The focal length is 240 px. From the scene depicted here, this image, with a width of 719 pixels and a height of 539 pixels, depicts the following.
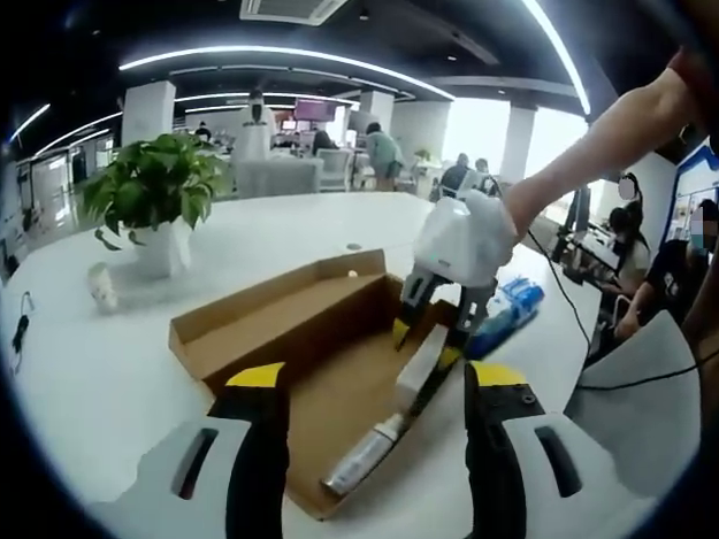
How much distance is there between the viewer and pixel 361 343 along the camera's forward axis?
0.349 meters

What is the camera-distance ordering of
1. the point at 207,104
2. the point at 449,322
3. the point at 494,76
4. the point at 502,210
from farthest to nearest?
1. the point at 207,104
2. the point at 494,76
3. the point at 449,322
4. the point at 502,210

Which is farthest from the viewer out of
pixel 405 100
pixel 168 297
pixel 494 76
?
pixel 405 100

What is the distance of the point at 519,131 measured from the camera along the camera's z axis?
3.580m

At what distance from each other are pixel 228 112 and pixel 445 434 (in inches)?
281.59

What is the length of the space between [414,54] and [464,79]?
1.102 meters

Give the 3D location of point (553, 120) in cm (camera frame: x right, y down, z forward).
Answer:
(373.3, -287.6, 288.2)

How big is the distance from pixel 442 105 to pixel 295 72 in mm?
3619

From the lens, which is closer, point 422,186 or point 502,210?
point 502,210

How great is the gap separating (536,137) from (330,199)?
483.2 cm

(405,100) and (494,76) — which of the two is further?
(405,100)

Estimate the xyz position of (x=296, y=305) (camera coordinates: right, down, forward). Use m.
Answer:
(-0.097, 0.055, 0.363)

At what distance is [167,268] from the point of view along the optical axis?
0.410 meters

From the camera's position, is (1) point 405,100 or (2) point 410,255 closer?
(2) point 410,255

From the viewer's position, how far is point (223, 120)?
475.0 centimetres

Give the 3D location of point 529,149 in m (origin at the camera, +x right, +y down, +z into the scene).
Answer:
(3.363, -2.362, 3.533)

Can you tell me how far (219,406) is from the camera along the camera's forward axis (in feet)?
0.222

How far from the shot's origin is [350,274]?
1.390 feet

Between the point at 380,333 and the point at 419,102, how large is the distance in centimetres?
685.0

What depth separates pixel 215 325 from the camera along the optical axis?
0.311m

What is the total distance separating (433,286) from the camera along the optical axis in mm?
260

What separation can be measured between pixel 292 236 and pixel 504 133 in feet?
17.364

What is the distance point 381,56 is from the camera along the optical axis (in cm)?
337.2
